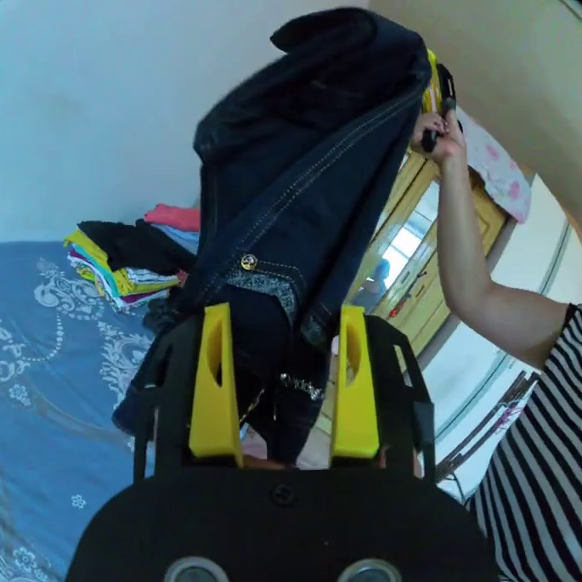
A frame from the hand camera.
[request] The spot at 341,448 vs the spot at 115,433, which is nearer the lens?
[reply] The spot at 341,448.
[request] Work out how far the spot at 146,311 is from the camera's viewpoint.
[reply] 0.621 m.
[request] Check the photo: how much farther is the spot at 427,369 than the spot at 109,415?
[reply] 1.348 m.
